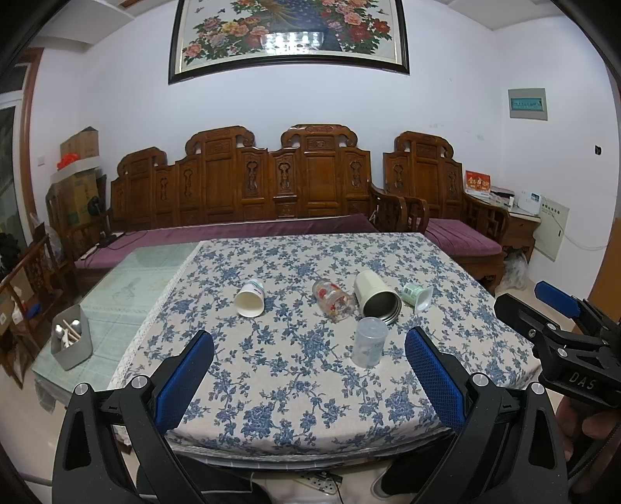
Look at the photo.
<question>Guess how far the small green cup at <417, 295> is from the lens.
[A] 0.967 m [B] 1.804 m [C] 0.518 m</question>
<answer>C</answer>
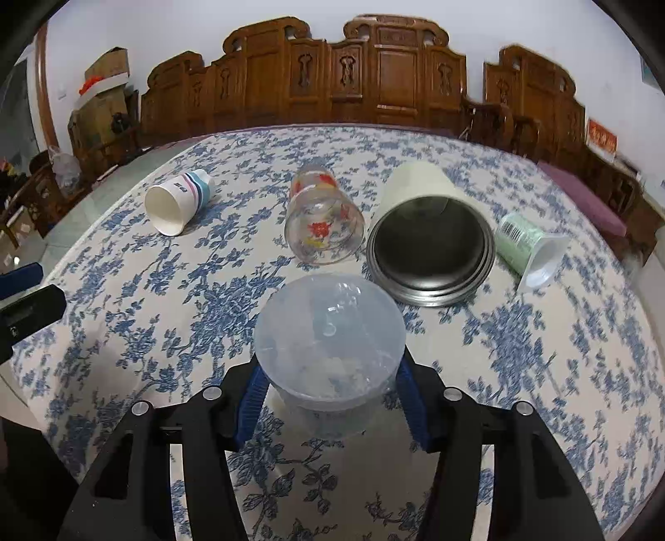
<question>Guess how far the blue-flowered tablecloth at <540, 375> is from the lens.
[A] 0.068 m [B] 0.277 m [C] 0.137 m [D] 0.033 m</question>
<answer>C</answer>
